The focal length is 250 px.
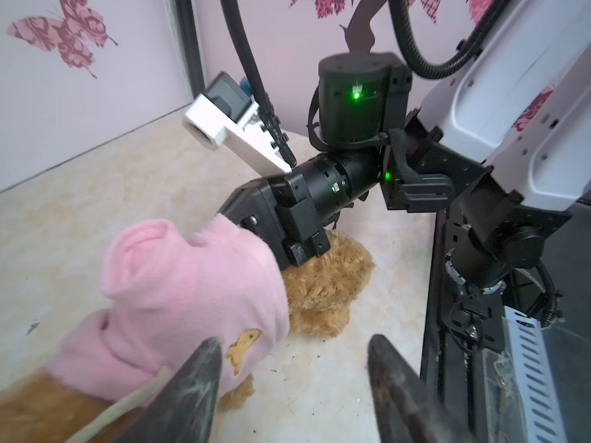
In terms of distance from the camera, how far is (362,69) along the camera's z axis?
0.18m

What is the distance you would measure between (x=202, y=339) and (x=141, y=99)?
0.71m

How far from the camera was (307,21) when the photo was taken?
0.54 m

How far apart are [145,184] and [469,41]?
1.676 ft

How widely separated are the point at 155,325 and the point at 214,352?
0.07 meters

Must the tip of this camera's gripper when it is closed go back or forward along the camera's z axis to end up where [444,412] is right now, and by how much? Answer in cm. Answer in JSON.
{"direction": "back", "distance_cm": 3.1}

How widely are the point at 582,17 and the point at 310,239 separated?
0.22 metres

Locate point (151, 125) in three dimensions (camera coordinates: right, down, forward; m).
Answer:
(-0.373, -0.234, 0.626)

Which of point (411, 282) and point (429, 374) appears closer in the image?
point (429, 374)

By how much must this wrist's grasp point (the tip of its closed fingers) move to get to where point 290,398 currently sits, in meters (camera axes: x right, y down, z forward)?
(-0.003, 0.120, 0.162)

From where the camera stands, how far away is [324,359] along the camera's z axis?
0.934 ft

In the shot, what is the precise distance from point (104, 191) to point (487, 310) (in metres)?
0.63

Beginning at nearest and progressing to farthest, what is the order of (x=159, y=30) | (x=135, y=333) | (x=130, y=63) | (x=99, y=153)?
(x=135, y=333) < (x=99, y=153) < (x=130, y=63) < (x=159, y=30)

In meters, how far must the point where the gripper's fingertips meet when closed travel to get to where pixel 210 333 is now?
0.07

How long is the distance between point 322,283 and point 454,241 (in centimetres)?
29.6

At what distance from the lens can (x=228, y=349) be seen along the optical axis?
0.16 metres

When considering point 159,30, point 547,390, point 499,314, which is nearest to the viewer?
point 547,390

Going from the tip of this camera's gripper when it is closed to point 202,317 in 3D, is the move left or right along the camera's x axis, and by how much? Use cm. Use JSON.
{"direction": "left", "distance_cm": 5.2}

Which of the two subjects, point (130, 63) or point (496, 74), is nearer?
point (496, 74)

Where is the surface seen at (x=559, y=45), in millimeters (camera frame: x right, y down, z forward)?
(177, -111, 163)

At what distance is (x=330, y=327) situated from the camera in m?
0.28

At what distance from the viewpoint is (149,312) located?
5.36 inches

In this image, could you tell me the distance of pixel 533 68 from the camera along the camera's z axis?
0.567 ft

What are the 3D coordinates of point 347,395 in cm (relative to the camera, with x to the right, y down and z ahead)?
(5.4, 16.7, 26.3)

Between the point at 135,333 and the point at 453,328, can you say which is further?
the point at 453,328

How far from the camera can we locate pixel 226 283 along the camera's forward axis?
0.503 feet

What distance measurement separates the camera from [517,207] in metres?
0.24
